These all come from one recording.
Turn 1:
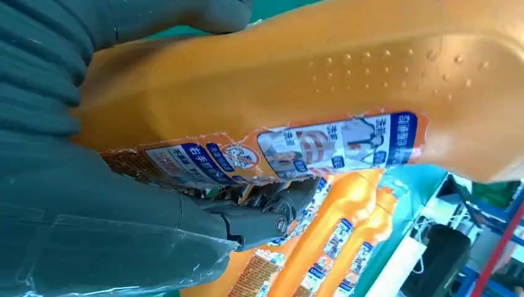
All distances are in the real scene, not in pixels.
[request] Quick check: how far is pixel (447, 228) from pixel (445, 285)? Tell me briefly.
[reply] ~179 mm
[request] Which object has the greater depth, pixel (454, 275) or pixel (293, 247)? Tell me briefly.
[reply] pixel (454, 275)
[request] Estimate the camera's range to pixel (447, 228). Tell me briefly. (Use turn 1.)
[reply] The camera is 884 mm from pixel (447, 228).
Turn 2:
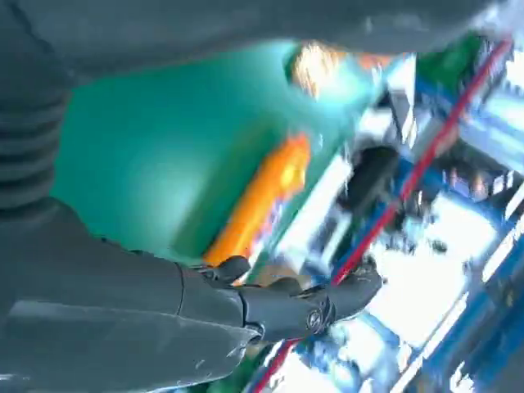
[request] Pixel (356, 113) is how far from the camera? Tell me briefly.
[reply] I'd estimate 833 mm.
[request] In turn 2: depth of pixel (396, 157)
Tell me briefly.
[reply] Roughly 1112 mm from the viewpoint.
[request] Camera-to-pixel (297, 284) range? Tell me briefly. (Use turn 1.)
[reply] The camera is 335 mm from pixel (297, 284).
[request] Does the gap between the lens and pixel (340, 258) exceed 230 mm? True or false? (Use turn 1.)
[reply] true
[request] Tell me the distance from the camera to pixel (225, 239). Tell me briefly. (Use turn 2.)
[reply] Pixel (225, 239) sits about 580 mm away.
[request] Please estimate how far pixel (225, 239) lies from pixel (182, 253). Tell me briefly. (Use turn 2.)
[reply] Roughly 71 mm.
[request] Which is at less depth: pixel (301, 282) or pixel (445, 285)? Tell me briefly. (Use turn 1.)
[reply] It's pixel (301, 282).
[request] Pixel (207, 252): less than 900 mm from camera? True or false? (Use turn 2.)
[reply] true
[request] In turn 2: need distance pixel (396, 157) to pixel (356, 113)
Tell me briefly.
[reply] They're about 355 mm apart.
